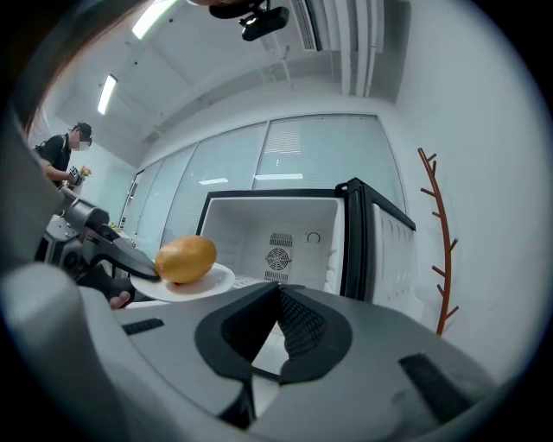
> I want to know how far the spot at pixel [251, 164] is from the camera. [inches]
40.8 inches
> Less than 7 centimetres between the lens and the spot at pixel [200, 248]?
No
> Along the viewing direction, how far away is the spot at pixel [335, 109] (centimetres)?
94.1 centimetres
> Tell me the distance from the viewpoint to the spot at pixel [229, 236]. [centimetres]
45.0 centimetres
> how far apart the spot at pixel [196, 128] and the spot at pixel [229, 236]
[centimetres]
227.9 centimetres
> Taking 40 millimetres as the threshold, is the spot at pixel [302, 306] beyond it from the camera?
Yes
